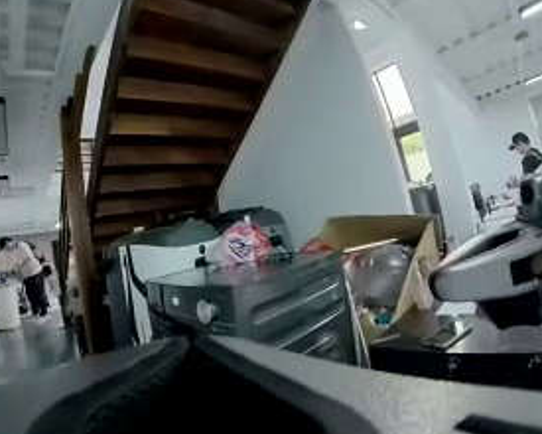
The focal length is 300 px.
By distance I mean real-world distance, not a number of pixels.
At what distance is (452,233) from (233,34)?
2.293m

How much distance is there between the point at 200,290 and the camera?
32.57 inches

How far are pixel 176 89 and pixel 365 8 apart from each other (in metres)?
1.562

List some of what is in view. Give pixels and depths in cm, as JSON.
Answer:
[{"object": "small round knob", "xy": [202, 310], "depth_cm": 80.7}]

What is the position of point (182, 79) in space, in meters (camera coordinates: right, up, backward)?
(-0.585, 0.965, -1.885)

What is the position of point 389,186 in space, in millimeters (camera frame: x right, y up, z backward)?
(764, 187, -1949)

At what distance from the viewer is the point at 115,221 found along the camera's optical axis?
96.53 inches

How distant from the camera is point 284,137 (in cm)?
232.7

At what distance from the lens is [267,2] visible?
1741 millimetres

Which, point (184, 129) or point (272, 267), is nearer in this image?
point (272, 267)

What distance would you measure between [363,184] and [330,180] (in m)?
0.245

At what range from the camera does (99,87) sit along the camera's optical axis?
74.29 inches

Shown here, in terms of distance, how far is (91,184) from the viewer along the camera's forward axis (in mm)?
1990

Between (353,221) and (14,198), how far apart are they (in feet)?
16.326

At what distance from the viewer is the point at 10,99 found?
1.957m

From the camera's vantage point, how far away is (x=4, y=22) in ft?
3.493

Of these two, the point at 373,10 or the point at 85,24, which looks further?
the point at 373,10

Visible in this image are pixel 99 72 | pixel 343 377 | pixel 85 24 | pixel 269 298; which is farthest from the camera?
pixel 99 72
